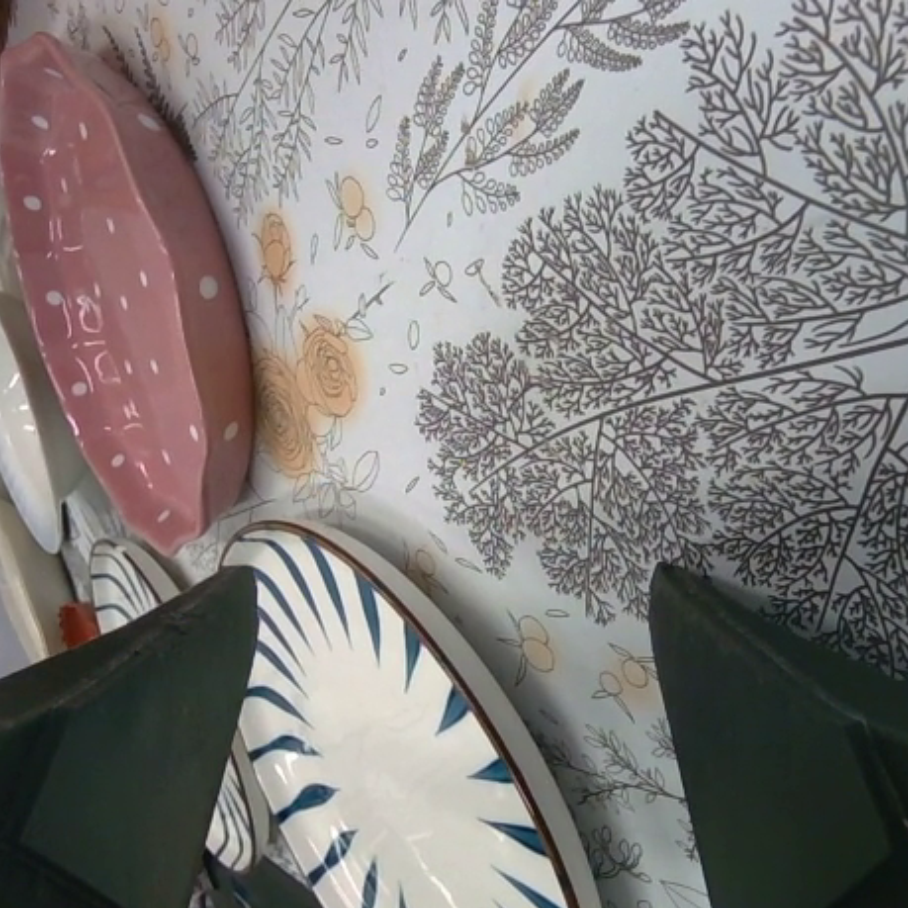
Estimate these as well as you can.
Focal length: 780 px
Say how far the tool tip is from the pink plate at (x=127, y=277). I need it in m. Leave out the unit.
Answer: 0.216
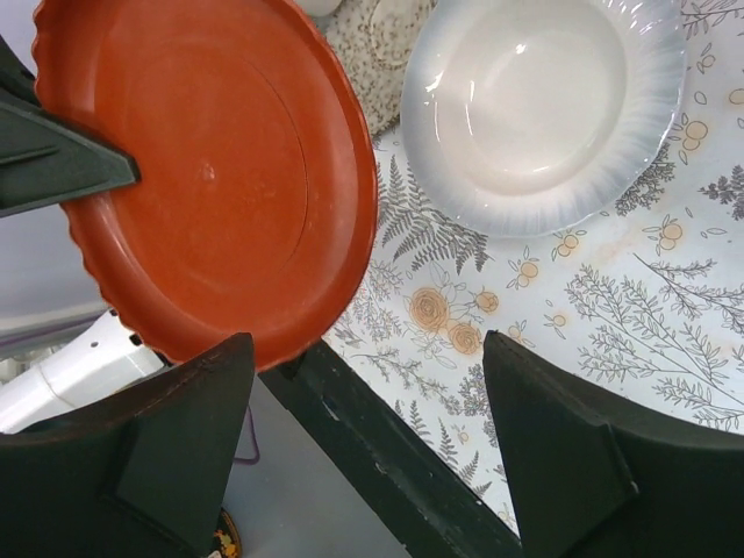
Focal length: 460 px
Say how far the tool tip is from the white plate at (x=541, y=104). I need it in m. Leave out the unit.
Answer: 0.240
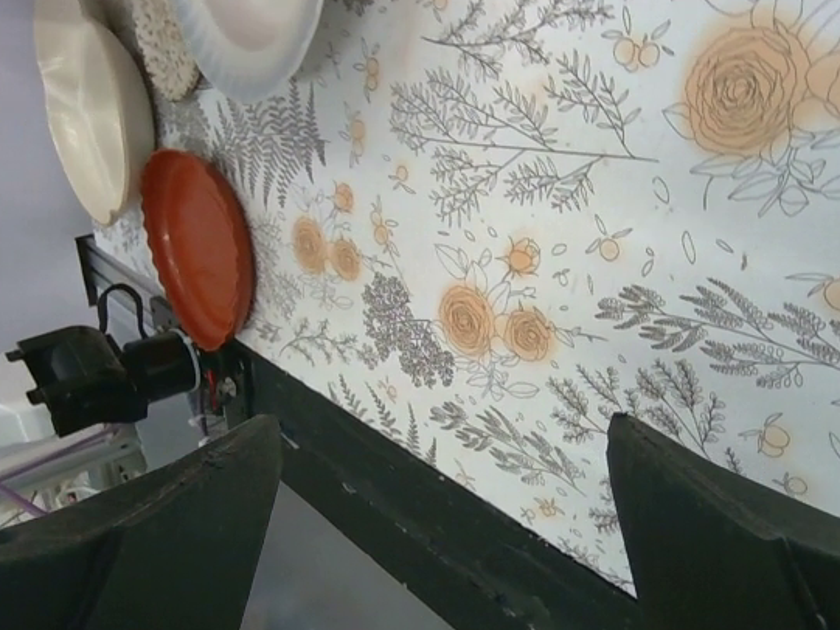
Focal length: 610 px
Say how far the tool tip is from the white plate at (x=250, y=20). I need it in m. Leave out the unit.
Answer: 0.327
